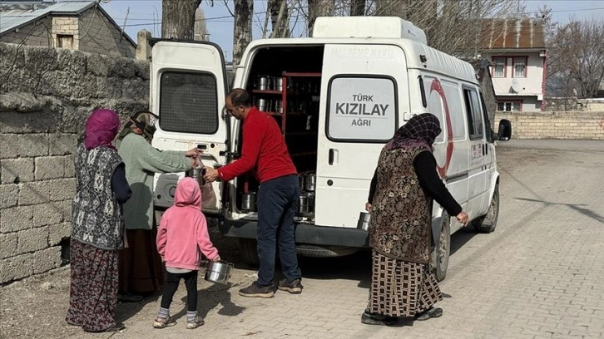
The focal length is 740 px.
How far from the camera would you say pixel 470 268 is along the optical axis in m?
8.50

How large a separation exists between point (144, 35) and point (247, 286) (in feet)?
18.0

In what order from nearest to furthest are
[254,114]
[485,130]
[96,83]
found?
[254,114], [96,83], [485,130]

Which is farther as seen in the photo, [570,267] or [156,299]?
[570,267]

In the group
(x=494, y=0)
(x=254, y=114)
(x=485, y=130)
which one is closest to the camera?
(x=254, y=114)

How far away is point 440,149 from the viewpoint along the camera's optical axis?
24.0ft

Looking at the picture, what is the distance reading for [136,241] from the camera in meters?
6.60

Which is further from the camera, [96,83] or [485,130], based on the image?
[485,130]

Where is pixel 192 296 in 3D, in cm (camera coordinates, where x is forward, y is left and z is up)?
(583, 86, -100)

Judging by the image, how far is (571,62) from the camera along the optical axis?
6525 cm

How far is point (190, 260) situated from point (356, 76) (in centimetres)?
248

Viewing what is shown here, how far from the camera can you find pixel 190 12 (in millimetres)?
10336

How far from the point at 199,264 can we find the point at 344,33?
3.05m

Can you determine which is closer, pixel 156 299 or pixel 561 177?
pixel 156 299

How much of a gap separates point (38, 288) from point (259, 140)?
2479mm

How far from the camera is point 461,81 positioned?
28.9ft

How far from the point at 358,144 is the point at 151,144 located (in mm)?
2011

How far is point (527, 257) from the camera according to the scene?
9.15 m

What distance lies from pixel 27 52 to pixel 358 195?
3.40 meters

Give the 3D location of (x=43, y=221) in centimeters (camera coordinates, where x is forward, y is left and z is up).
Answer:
(718, 251, -51)

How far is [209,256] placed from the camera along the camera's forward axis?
5734mm

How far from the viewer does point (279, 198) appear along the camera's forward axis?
22.1 feet

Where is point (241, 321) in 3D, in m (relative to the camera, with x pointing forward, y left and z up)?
(6.18, 0.51, -1.27)
